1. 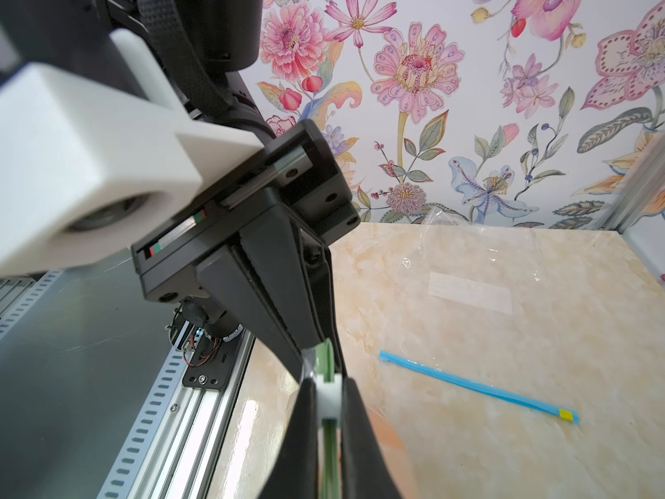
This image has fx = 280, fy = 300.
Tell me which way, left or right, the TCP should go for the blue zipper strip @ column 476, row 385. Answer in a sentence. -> The lateral correction needed for the blue zipper strip @ column 476, row 385 is to the right.
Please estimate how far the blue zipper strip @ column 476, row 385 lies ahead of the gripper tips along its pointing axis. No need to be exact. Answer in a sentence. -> The along-axis distance from the fingertips to the blue zipper strip @ column 476, row 385 works out to 211 mm.
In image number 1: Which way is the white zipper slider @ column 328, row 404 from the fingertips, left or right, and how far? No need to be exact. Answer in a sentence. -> The side-to-side move that centers the gripper on the white zipper slider @ column 328, row 404 is 3 mm to the left.
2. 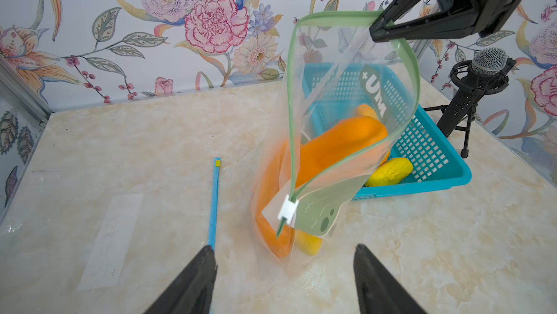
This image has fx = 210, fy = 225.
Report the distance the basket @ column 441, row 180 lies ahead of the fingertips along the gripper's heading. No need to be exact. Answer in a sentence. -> The along-axis distance from the fingertips to the basket @ column 441, row 180 works out to 214 mm.
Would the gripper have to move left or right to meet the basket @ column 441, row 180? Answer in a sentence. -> The basket @ column 441, row 180 is positioned to the gripper's right.
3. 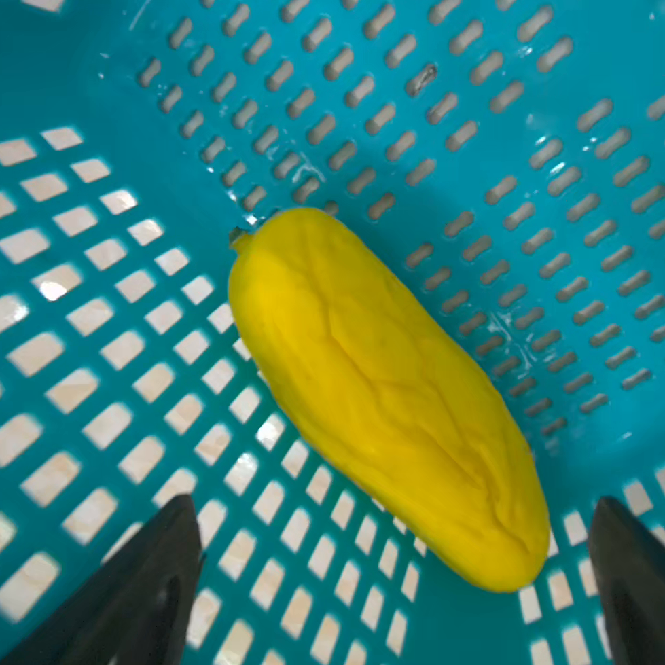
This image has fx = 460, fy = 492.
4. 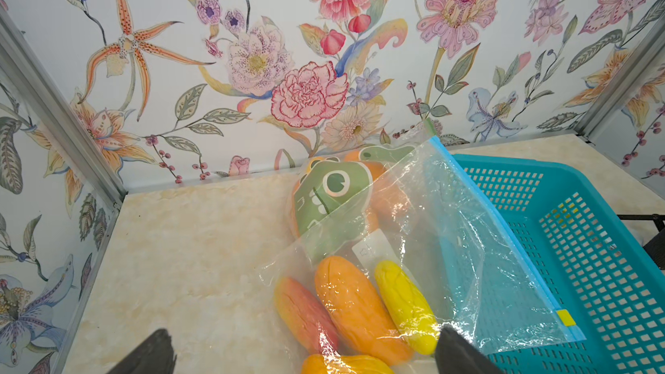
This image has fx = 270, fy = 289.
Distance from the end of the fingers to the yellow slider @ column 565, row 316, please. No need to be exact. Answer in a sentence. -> The yellow slider @ column 565, row 316 lies roughly 312 mm from the fingertips.
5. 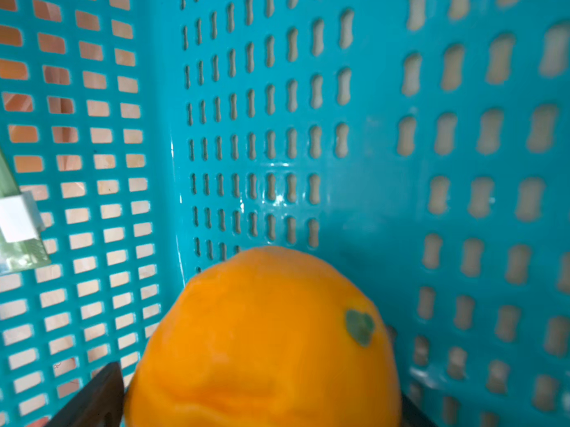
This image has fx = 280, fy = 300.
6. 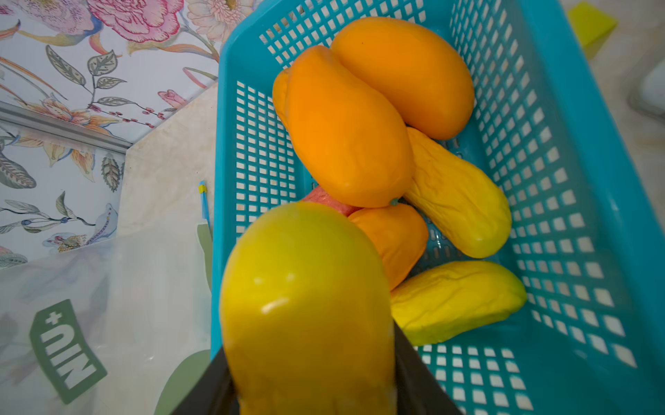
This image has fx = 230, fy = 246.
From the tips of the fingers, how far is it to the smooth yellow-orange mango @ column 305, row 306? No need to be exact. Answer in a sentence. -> The smooth yellow-orange mango @ column 305, row 306 lies roughly 45 mm from the fingertips.
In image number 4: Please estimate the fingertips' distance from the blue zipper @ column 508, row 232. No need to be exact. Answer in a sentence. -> The distance separating the blue zipper @ column 508, row 232 from the fingertips is 328 mm.
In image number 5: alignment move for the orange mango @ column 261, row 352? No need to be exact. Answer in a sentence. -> Pointing the fingers straight at the orange mango @ column 261, row 352 calls for a shift of 3 mm to the right and 36 mm up.
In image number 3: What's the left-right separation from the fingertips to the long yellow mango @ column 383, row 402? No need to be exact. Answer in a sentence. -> The left-right offset of the long yellow mango @ column 383, row 402 with respect to the end effector is 5 mm to the left.
